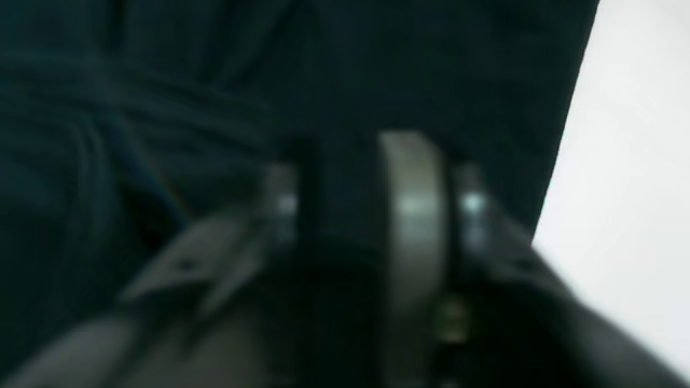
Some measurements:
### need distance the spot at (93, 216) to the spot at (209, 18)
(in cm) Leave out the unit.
7.3

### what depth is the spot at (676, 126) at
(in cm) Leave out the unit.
21.4

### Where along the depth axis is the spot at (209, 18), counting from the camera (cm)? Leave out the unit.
19.1

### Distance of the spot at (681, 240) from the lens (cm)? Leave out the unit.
21.5

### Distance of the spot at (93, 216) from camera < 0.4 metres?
Yep

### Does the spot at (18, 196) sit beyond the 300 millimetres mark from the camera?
Nope

